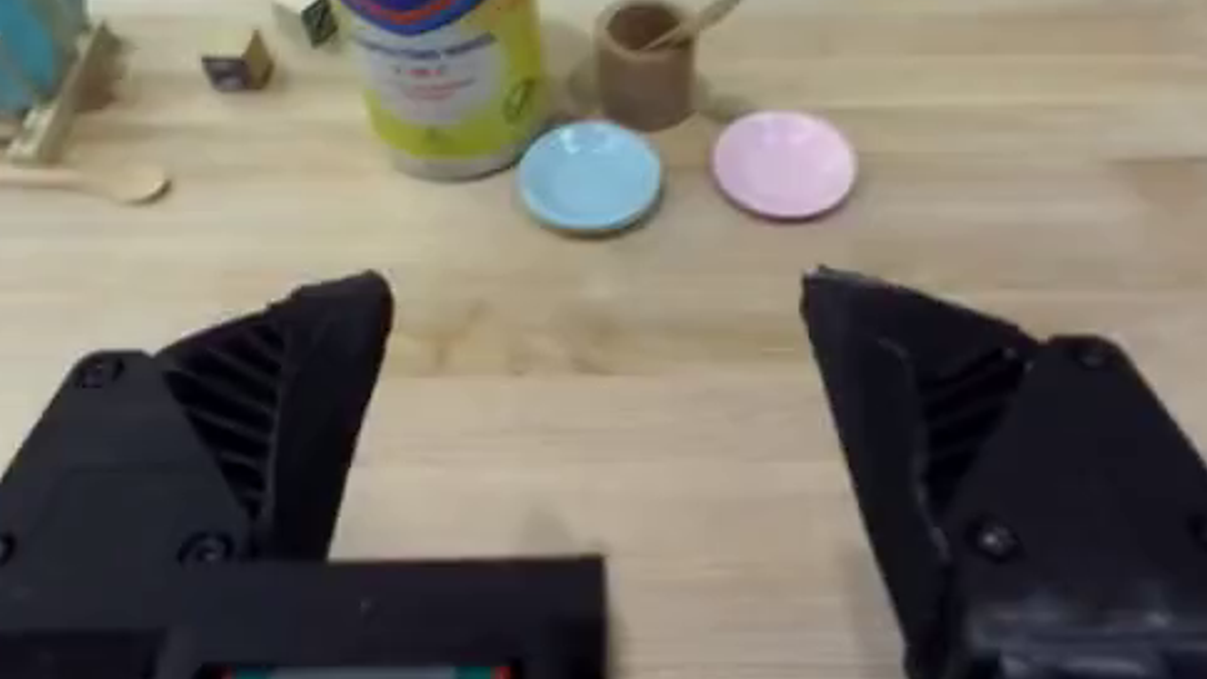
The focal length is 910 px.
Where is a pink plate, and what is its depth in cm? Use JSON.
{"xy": [782, 152], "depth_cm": 52.5}
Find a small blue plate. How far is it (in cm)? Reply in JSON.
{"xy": [588, 167], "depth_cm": 51.7}
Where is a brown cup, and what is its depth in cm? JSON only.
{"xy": [643, 78], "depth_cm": 51.7}
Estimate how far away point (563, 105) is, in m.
0.567
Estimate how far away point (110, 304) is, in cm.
48.5
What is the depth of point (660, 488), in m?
0.413
